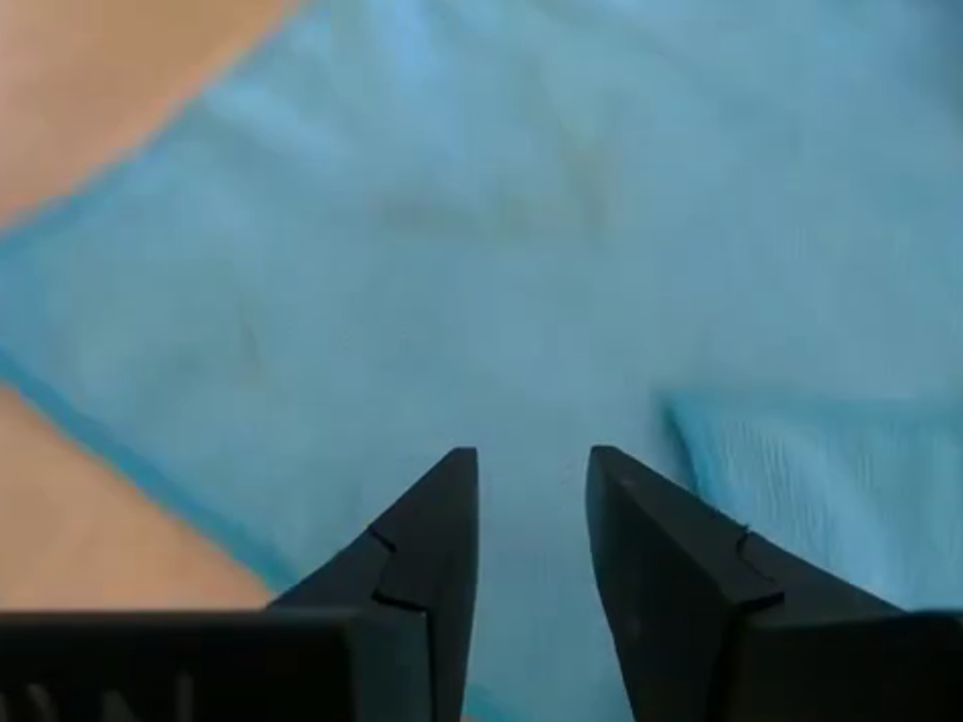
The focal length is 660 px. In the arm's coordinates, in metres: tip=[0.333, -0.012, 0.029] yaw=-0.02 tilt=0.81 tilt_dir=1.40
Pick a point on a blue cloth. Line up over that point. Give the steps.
Blue cloth: at (503, 215)
Going straight down, the gripper lands at: (489, 530)
Error right in the picture ≈ 0.004 m
Error up in the picture ≈ 0.083 m
Picture right, in the arm's axes = (cos(yaw), sin(yaw)) = (cos(-0.02), sin(-0.02)) = (1.000, -0.020)
Picture up, in the arm's axes = (-sin(yaw), cos(yaw)) = (0.020, 1.000)
Move = error right × picture right + error up × picture up = 0.004 × (1.000, -0.020) + 0.083 × (0.020, 1.000) = (0.006, 0.083) m
Target = tip + move = (0.333, -0.012) + (0.006, 0.083) = (0.339, 0.071) m
Length of the move = √(0.006² + 0.083²) = 0.083 m
Lined up to begin with (within 0.02 m)? 0.083 ≥ 0.02, so no
